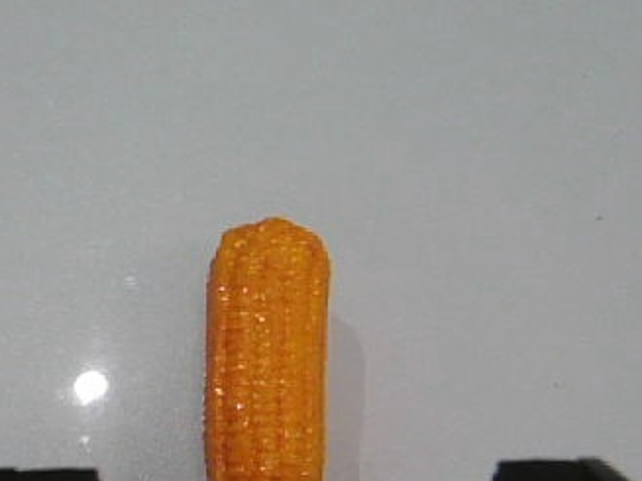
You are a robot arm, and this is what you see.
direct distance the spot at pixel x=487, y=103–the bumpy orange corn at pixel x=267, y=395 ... 20.2 cm.
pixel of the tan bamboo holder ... Not in the image.
